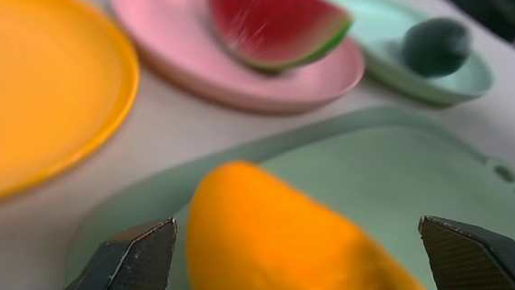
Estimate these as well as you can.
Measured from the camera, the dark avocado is 33 cm away.
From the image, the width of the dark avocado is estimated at 6 cm.
